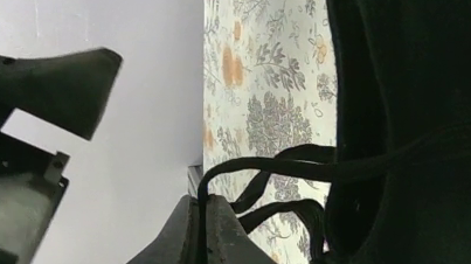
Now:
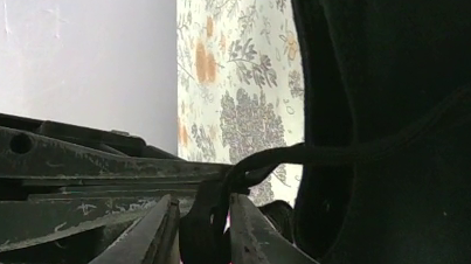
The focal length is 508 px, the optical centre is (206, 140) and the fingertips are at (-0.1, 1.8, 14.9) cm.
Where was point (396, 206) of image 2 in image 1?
[428, 204]
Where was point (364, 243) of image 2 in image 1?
[395, 241]
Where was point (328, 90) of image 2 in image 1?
[362, 91]
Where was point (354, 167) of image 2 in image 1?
[387, 166]
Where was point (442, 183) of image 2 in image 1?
out of view
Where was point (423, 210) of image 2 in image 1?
[455, 209]
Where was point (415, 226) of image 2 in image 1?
[447, 224]
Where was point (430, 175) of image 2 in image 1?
[463, 174]
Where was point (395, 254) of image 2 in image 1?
[426, 252]
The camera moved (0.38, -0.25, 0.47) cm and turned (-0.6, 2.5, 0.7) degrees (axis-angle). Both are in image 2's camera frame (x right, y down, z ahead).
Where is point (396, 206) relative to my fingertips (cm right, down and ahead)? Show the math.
In image 1: (428, 204)
Lens distortion: small
Without the rotation = (428, 204) rotated by (0.6, -2.5, -0.7) degrees = (403, 195)
Shift in y = 195 - 206 = -11 px
Pixels from centre = 195 - 140 = 55 px
Depth = (focal length * move down - pixels from centre * move ahead) / shift = (508 * (-0.25) - 55 * 0.47) / (-11) = (-127 - 25.85) / (-11) = -152.85 / (-11) = 13.9 cm
Right of the camera = (x - centre x) * depth / focal length = (396 - 206) * 13.9 / 508 = 5.2 cm
Down from the camera = (y - centre y) * depth / focal length = (206 - 140) * 13.9 / 508 = 1.8 cm
Offset = (right, down, depth) - fingertips = (5.2, 1.8, 13.9) - (-0.1, 1.8, 14.9) = (5.3, 0.0, -1.0) cm
Between the fingers? no
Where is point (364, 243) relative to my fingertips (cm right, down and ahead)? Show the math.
In image 1: (395, 241)
Lens distortion: small
Without the rotation = (395, 241) rotated by (0.6, -2.5, -0.7) degrees = (371, 232)
Shift in y = 232 - 243 = -11 px
Pixels from centre = 232 - 140 = 92 px
Depth = (focal length * move down - pixels from centre * move ahead) / shift = (508 * (-0.25) - 92 * 0.47) / (-11) = (-127 - 43.24) / (-11) = -170.24 / (-11) = 15.5 cm
Right of the camera = (x - centre x) * depth / focal length = (364 - 206) * 15.5 / 508 = 4.8 cm
Down from the camera = (y - centre y) * depth / focal length = (243 - 140) * 15.5 / 508 = 3.1 cm
Offset = (right, down, depth) - fingertips = (4.8, 3.1, 15.5) - (-0.1, 1.8, 14.9) = (4.9, 1.3, 0.6) cm
Between the fingers? maybe
